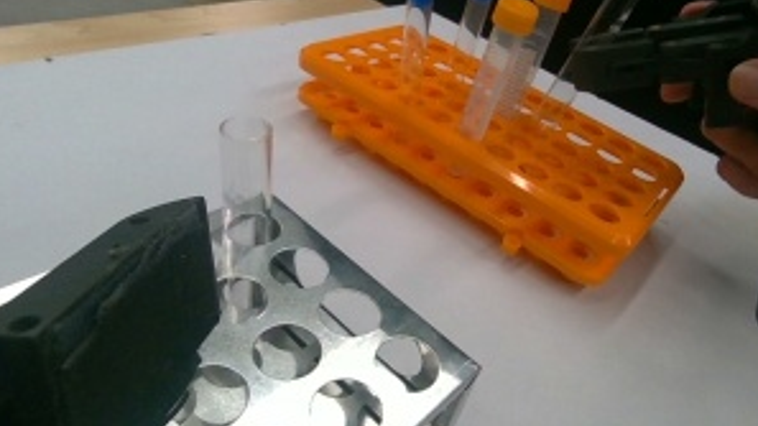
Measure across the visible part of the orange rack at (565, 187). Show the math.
Physical span ≈ 24.0 cm
Edges: (302, 54), (645, 236)
Span in the image = √((645 − 302)² + (236 − 54)²) = 388 px
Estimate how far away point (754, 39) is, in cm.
25.7
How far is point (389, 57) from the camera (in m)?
0.392
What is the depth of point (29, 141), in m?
0.304
